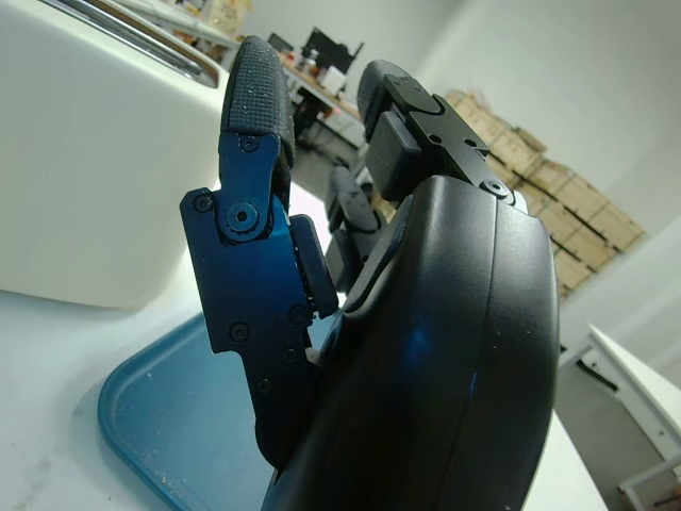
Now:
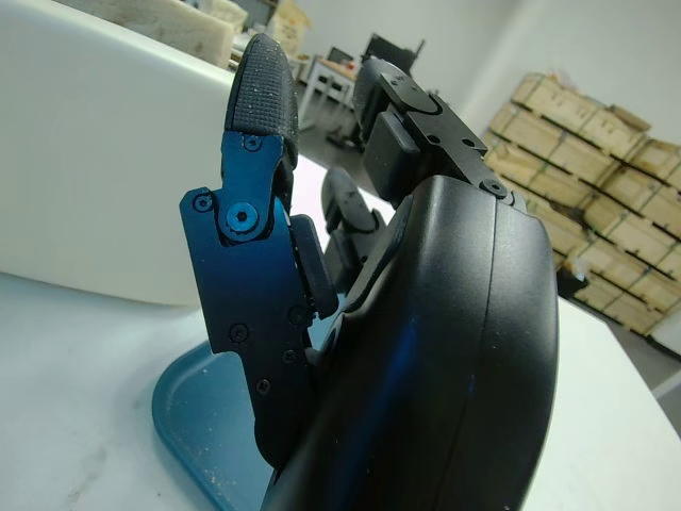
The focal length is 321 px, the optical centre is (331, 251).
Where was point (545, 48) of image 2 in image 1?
[467, 68]
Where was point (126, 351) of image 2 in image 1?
[61, 356]
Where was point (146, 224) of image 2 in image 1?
[91, 223]
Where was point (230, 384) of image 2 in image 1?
[176, 386]
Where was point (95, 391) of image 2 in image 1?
[31, 399]
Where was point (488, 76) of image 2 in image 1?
hidden
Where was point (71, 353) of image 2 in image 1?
[0, 360]
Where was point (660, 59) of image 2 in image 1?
[560, 90]
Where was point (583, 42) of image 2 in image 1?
[499, 67]
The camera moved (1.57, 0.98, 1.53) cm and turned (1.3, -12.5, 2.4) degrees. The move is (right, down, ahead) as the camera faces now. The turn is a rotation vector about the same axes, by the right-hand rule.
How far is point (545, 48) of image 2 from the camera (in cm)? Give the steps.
Same point in image 1: (467, 68)
Lens distortion: small
Corrected for the turn = (467, 68) rotated by (-1.3, 12.5, -2.4) degrees = (548, 48)
Disparity in x = 548 - 545 = 3 px, too small to triangulate
Depth ≈ 285.5 cm
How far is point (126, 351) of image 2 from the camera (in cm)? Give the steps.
Same point in image 1: (61, 356)
Lens distortion: small
Corrected for the turn = (61, 356) rotated by (-1.3, 12.5, -2.4) degrees = (166, 358)
Disparity in x = 166 - 126 = 40 px
Pixels from centre = 166 - 331 = -165 px
Depth = (focal length * move right - pixels from centre * move ahead) / disparity = (321 * 1.57 - (-165) * 1.53) / 40 = (503.97 - (-252.45)) / 40 = 756.42 / 40 = 18.9 cm
